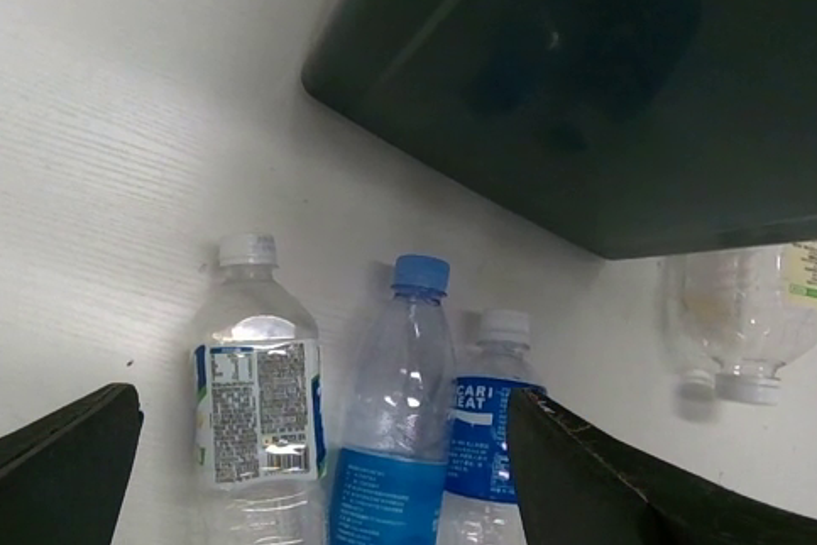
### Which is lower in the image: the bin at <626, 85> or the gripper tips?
The gripper tips

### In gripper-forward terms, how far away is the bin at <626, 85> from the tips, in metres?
0.165 metres

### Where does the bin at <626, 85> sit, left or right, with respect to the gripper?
Right

